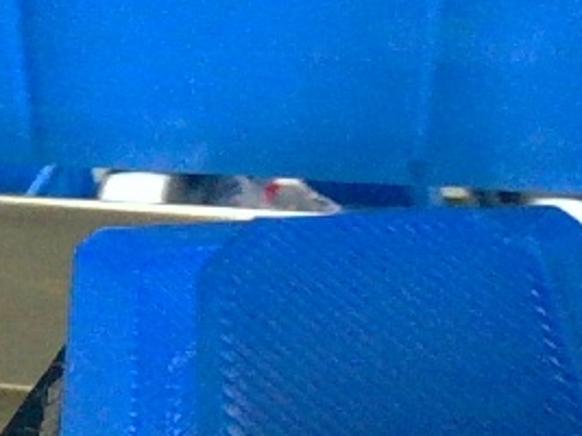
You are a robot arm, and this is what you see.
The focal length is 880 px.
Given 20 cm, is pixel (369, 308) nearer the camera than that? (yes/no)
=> yes
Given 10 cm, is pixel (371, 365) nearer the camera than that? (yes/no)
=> yes
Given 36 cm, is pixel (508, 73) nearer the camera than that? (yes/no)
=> yes
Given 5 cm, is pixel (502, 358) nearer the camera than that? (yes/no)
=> no
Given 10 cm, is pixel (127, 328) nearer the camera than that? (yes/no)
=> yes
